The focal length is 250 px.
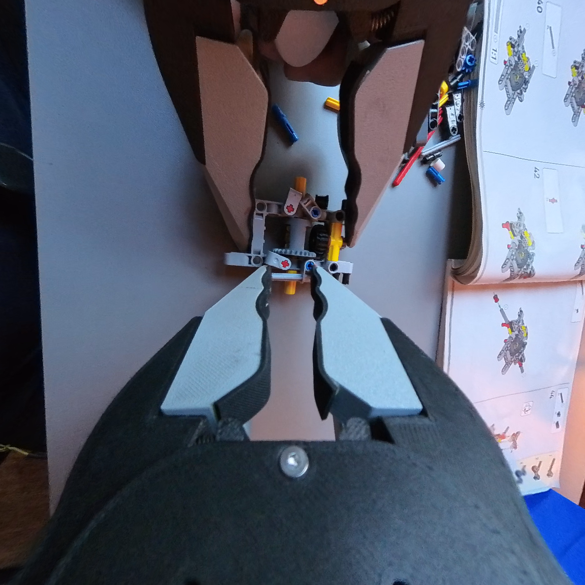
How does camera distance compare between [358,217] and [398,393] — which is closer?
[398,393]

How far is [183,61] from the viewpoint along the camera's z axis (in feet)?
0.269

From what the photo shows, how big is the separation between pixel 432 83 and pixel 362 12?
37 millimetres

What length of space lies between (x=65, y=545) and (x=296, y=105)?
0.209 meters

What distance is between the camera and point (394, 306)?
0.206 metres

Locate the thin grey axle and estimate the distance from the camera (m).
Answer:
[286, 276], 0.153 m

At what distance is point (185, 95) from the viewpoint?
89 millimetres

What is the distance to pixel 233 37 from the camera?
0.262 feet

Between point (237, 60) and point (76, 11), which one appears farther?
point (76, 11)

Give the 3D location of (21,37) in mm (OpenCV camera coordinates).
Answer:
(-174, -163, 157)

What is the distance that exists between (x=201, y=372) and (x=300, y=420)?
15.1 cm

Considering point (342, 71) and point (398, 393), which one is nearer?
point (398, 393)

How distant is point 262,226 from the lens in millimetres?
149

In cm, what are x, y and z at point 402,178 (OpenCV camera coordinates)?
(8.5, -8.8, 19.0)

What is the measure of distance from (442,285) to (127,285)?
24.2cm

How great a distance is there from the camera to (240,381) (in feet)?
0.230

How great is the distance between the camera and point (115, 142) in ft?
0.454

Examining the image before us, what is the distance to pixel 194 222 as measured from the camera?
0.510ft
